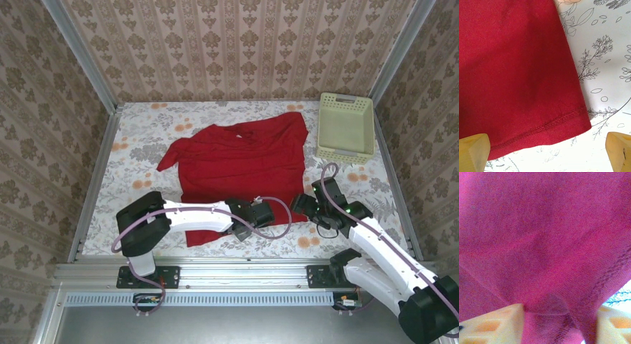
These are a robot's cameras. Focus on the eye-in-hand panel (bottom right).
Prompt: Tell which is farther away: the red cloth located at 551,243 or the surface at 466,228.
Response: The surface at 466,228.

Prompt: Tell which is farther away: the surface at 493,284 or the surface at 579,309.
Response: The surface at 493,284.

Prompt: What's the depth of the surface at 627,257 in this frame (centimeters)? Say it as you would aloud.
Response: Seven centimetres.

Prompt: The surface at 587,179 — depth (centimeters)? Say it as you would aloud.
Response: Nine centimetres.

